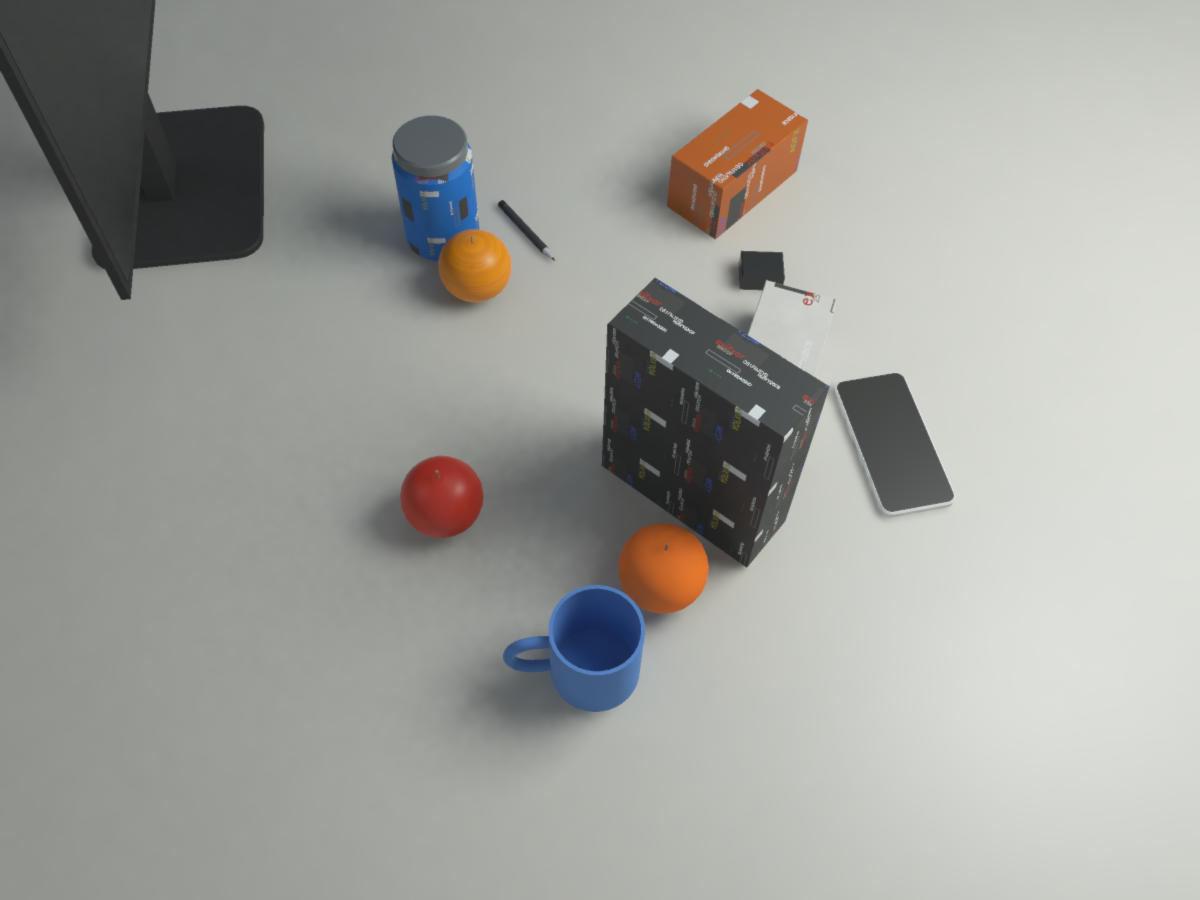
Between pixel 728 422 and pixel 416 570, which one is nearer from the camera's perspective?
pixel 728 422

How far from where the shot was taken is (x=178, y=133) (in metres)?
1.25

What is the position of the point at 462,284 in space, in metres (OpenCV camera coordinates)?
(-0.132, -0.159, 1.100)

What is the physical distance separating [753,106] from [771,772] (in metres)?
0.68

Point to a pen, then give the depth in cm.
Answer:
(525,228), 118.6 cm

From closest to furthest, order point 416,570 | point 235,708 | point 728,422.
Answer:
point 728,422 → point 235,708 → point 416,570

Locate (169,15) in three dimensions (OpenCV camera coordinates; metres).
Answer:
(-0.512, -0.517, 1.365)

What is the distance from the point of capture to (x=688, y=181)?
1162 mm

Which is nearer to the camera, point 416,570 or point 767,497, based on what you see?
point 767,497

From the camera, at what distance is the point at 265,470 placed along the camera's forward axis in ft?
3.40

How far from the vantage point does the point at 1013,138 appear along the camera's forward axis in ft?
4.21

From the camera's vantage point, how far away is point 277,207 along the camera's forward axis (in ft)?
3.96

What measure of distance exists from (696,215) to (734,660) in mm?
481

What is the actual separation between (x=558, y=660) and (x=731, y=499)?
0.19 m

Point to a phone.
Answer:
(893, 445)

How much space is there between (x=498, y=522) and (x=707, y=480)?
0.20 meters

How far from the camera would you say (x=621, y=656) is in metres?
0.95

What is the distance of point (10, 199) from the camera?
1205mm

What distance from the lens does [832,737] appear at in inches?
36.13
